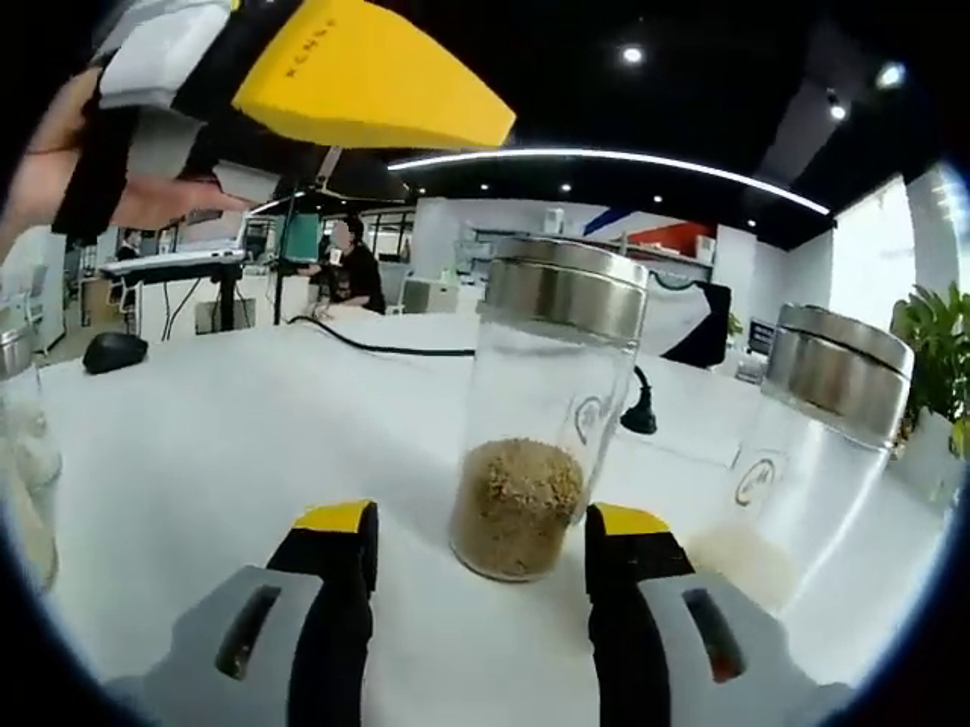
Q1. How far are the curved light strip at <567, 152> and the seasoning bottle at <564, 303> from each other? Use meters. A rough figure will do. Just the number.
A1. 3.9

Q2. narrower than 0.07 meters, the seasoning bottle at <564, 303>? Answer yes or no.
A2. Yes.

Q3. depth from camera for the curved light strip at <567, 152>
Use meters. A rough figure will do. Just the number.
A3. 3.0

